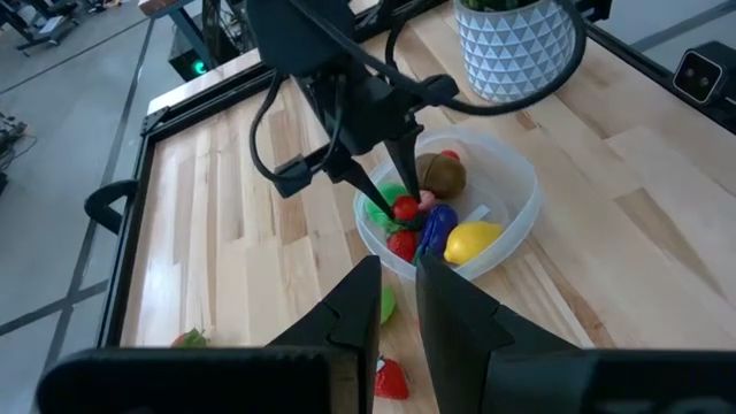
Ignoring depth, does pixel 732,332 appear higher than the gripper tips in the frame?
No.
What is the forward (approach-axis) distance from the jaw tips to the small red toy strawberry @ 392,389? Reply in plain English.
5.7 inches from the fingertips.
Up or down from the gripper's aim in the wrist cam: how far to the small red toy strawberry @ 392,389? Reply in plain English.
7.5 inches down in the tool frame.
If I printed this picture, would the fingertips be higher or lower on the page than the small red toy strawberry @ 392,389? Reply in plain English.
The fingertips are higher in the picture.
